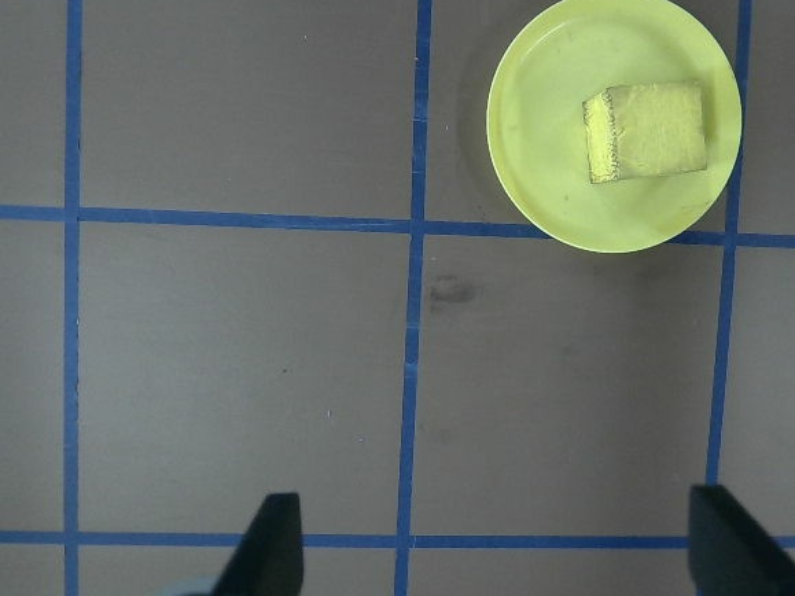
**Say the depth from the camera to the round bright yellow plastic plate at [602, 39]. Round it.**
46cm.

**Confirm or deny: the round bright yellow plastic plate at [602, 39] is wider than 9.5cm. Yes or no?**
Yes.

